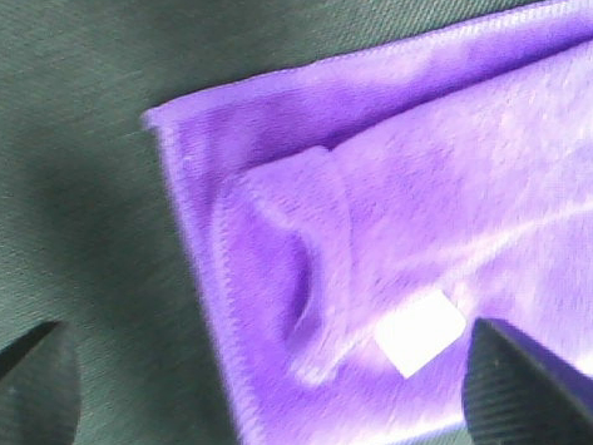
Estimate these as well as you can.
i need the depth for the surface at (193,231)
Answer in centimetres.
around 21.1cm
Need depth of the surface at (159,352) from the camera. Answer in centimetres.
around 21.7cm
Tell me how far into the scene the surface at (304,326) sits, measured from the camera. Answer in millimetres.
around 220mm
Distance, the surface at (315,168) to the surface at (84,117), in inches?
around 3.1in
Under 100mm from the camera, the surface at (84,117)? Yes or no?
no
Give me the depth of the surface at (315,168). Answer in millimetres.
around 212mm
